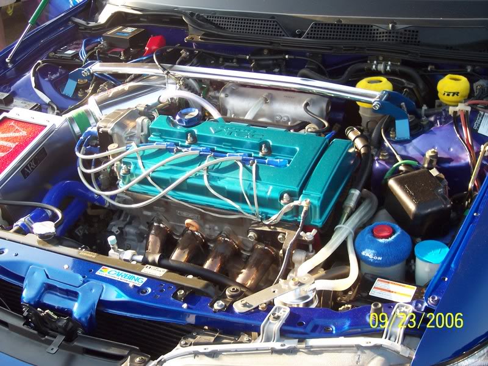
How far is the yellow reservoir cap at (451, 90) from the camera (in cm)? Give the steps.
Edge pixels: (436, 89), (470, 89)
Real size ≈ 7.8 cm
Apparent size = 470 - 436 = 34 px
Focal length ≈ 720 px
Distance = focal length × real size / apparent size = 720 × 7.8 / 34 = 165.2 cm
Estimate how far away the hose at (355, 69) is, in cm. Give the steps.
Edge pixels: (299, 70), (427, 89)
Real size ≈ 32.9 cm
Apparent size = √((427 - 299)² + (89 - 70)²) = 129 px
Distance = focal length × real size / apparent size = 720 × 32.9 / 129 = 183.6 cm
